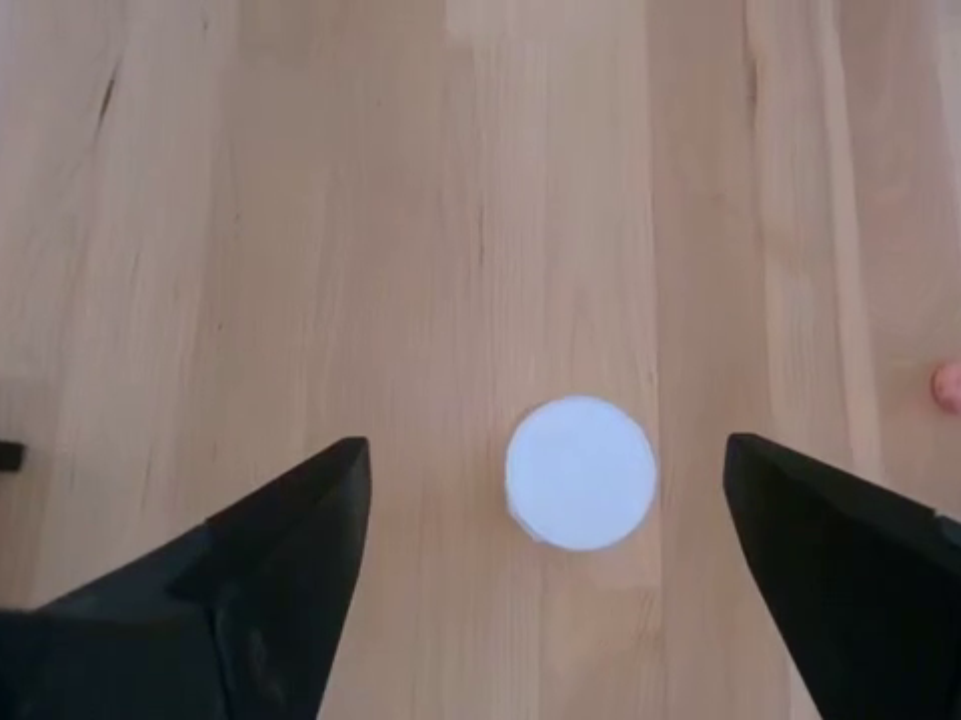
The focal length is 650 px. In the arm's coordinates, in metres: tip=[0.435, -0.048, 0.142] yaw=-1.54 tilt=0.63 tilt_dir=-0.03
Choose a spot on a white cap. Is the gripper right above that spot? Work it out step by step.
White cap: at (577, 461)
Where the gripper would land: (520, 496)
Error right in the picture ≈ 0.017 m
Error up in the picture ≈ 0.010 m
Picture right, in the arm's axes = (cos(yaw), sin(yaw)) = (cos(-1.54), sin(-1.54)) = (0.031, -1.000)
Picture up, in the arm's axes = (-sin(yaw), cos(yaw)) = (1.000, 0.031)
Move = error right · picture right + error up · picture up = 0.017 · (0.031, -1.000) + 0.010 · (1.000, 0.031) = (0.011, -0.017) m
Target = tip + move = (0.435, -0.048) + (0.011, -0.017) = (0.446, -0.065) m
Distance to move = √(0.011² + (-0.017)²) = 0.02025 m
Lined up (within 0.02 m)? 0.02025 ≥ 0.02, so no
